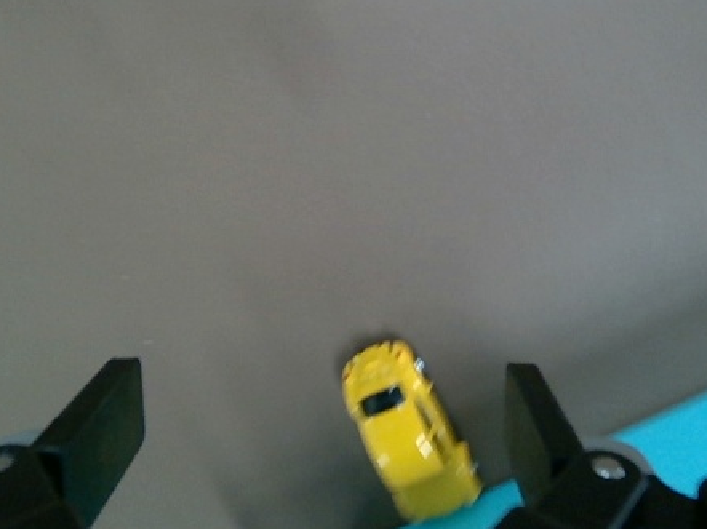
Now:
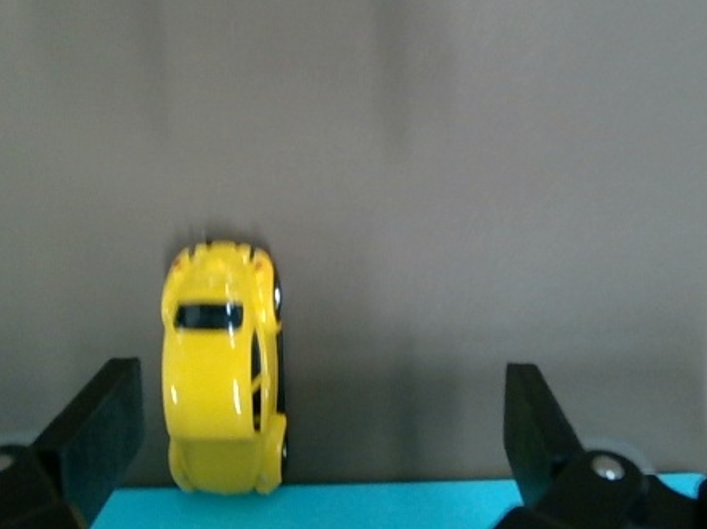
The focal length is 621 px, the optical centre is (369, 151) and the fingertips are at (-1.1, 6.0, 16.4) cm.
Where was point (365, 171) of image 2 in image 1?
[439, 257]
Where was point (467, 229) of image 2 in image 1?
[523, 263]
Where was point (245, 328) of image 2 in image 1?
[407, 398]
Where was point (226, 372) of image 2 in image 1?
[407, 432]
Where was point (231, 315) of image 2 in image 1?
[394, 394]
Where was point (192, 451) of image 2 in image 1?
[410, 493]
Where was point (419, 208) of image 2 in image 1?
[485, 264]
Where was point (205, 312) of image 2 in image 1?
[377, 399]
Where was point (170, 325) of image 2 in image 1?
[360, 417]
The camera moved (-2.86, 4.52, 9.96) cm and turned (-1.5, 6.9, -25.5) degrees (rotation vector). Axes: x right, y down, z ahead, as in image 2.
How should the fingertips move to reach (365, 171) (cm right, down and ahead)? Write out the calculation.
Same point in image 1: (439, 257)
Lens distortion: small
With the camera's turn undone = (439, 257) rotated by (1.5, -6.9, 25.5) degrees = (318, 244)
Shift in y = 244 − 171 = 73 px
Pixels from centre = 244 − 151 = 93 px
Depth = (focal length × move down − pixels from centre × move ahead) / shift = (621 × 4.52 − 93 × 9.96) / 73 = (2806.92 − 926.28) / 73 = 1880.64 / 73 = 25.8 cm
Right of the camera = (x − centre x) × depth / focal length = (365 − 369) × 25.8 / 621 = -0.2 cm
Down from the camera = (y − centre y) × depth / focal length = (171 − 151) × 25.8 / 621 = 0.8 cm
From the fingertips = (right, down, depth) − fingertips = (-0.2, 0.8, 25.8) − (-1.1, 6.0, 16.4) = (0.9, -5.2, 9.4) cm
Between the fingers? no
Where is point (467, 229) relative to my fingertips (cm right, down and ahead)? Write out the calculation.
Same point in image 1: (523, 263)
Lens distortion: small
With the camera's turn undone = (523, 263) rotated by (1.5, -6.9, 25.5) degrees = (390, 283)
Shift in x = 390 − 467 = -77 px
Pixels from centre = 390 − 369 = 21 px
Depth = (focal length × move right − pixels from centre × move ahead) / shift = (621 × (-2.86) − 21 × 9.96) / (-77) = (-1776.06 − 209.16) / (-77) = -1985.22 / (-77) = 25.8 cm
Right of the camera = (x − centre x) × depth / focal length = (467 − 369) × 25.8 / 621 = 4.1 cm
Down from the camera = (y − centre y) × depth / focal length = (229 − 151) × 25.8 / 621 = 3.2 cm
From the fingertips = (right, down, depth) − fingertips = (4.1, 3.2, 25.8) − (-1.1, 6.0, 16.4) = (5.2, -2.8, 9.4) cm
Between the fingers? no
